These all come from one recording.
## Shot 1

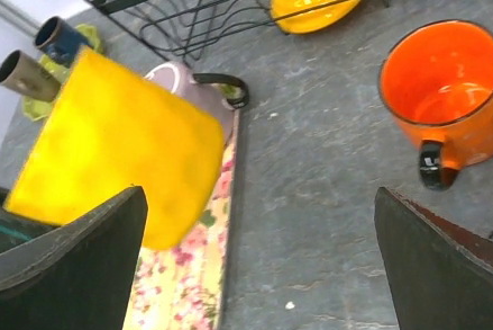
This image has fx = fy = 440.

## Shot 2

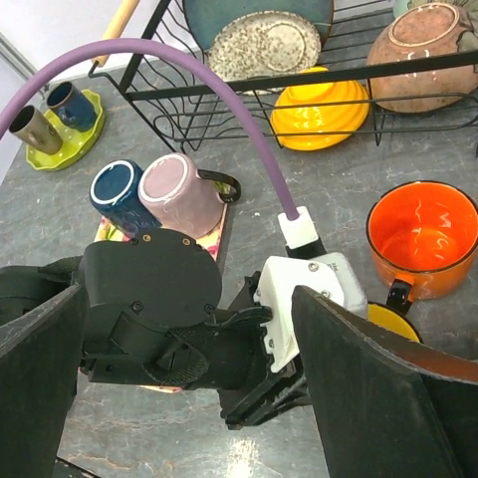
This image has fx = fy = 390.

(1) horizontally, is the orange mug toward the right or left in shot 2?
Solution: Right.
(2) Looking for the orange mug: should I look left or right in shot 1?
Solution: Right.
